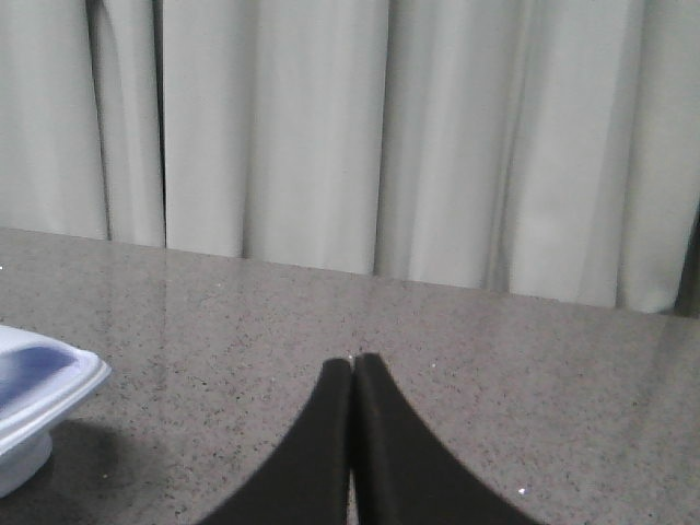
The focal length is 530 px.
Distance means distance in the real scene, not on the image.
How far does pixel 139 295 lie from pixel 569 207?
0.482 metres

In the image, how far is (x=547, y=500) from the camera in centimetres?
33.2

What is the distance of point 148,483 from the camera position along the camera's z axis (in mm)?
313

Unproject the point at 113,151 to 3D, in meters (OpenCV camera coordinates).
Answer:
(-0.297, -0.123, 0.665)

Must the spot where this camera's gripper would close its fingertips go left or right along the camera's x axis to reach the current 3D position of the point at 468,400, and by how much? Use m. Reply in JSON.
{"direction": "right", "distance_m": 0.090}

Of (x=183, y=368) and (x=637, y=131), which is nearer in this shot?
(x=183, y=368)

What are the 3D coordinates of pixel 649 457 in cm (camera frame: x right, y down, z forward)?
(20.8, 14.6, 38.1)

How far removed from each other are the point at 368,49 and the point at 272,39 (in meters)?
0.112

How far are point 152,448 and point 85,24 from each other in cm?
51.0

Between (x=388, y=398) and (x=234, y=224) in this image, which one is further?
(x=234, y=224)

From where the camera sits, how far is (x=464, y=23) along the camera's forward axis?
1.878 ft

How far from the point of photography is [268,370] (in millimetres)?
439

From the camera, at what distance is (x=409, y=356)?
48.5cm

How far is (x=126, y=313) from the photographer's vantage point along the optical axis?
0.511m

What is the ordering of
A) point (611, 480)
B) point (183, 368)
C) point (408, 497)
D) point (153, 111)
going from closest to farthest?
point (408, 497)
point (611, 480)
point (183, 368)
point (153, 111)

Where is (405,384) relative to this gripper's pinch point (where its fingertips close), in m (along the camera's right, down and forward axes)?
(0.041, 0.078, 0.322)

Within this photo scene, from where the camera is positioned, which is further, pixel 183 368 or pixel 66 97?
pixel 66 97

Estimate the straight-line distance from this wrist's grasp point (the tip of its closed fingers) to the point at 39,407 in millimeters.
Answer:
203

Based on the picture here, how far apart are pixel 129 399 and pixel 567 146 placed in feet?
1.657

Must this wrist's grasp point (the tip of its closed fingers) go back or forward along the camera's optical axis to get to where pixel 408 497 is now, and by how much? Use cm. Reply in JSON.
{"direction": "back", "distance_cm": 5.2}

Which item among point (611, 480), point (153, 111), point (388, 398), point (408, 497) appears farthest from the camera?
point (153, 111)

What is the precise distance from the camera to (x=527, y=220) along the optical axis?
633 mm

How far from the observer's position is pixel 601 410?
431 mm

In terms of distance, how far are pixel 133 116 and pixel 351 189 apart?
10.58 inches

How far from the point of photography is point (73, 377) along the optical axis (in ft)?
0.916

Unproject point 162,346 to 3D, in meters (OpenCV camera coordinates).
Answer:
(-0.164, 0.081, 0.461)

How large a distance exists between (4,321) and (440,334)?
0.398m
